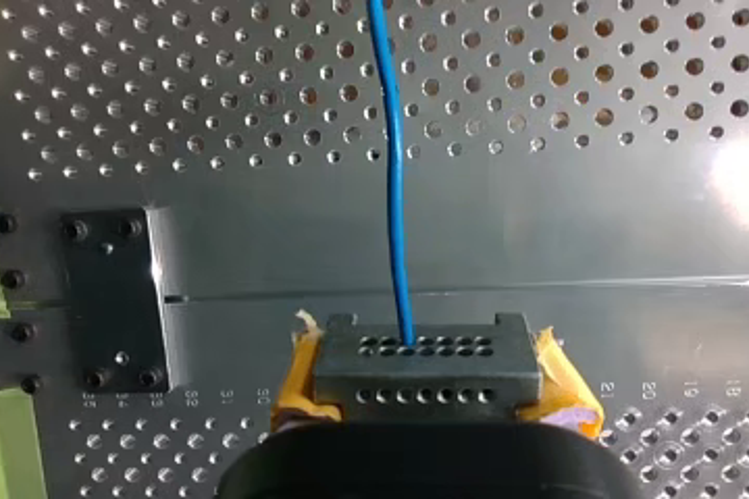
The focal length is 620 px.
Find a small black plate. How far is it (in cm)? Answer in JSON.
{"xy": [117, 302], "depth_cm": 33.2}
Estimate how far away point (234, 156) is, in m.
0.316
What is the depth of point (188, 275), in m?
0.330
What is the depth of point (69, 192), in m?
0.328
